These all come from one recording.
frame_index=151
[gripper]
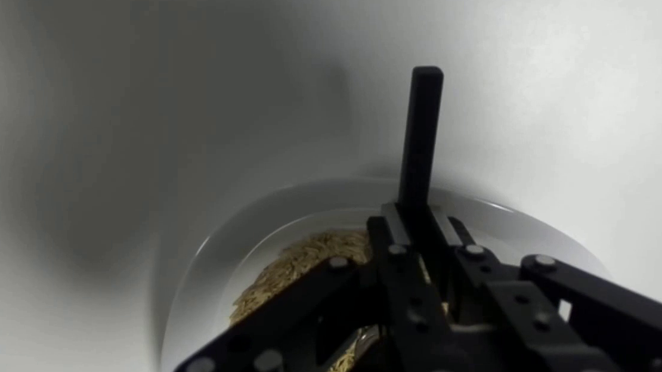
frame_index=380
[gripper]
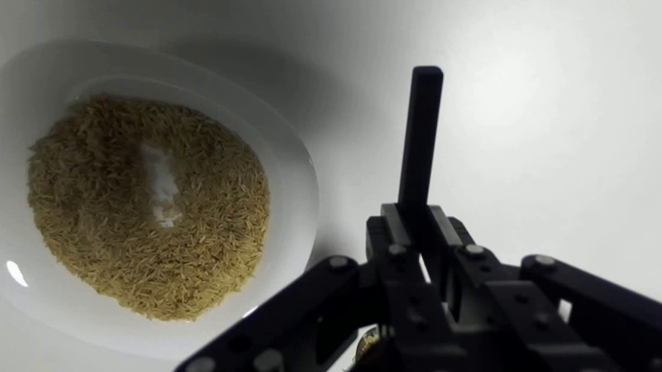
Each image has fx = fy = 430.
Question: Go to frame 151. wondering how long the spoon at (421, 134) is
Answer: The overall length of the spoon at (421, 134) works out to 5.3 centimeters.

